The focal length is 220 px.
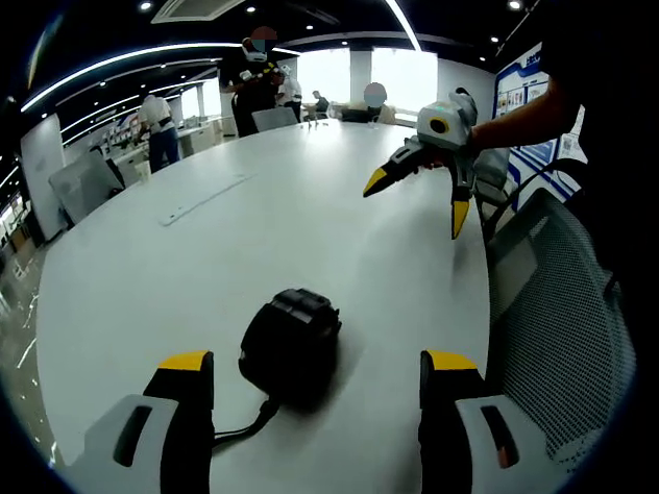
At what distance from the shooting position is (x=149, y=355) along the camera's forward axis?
16.9 cm

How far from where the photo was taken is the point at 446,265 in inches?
11.80

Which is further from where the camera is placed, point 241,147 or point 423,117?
point 241,147

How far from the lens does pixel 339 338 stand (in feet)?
0.704

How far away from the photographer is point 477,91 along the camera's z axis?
331.9 centimetres

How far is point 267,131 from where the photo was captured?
1.244 m

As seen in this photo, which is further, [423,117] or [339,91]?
[339,91]

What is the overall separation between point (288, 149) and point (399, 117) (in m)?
2.303

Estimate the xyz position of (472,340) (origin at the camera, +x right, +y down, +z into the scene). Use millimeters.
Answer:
(170, 109, 203)

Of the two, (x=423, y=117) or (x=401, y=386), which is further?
(x=423, y=117)

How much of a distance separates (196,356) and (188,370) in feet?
0.040

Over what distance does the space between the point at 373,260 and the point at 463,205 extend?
152 millimetres

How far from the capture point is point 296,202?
0.441 metres

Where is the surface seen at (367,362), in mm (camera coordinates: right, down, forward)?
(38, 113, 194)

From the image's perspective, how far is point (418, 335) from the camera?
0.706 feet

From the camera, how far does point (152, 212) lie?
0.435m

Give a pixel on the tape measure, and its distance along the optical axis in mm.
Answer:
(291,341), 125 mm

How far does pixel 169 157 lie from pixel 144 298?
110.67 inches
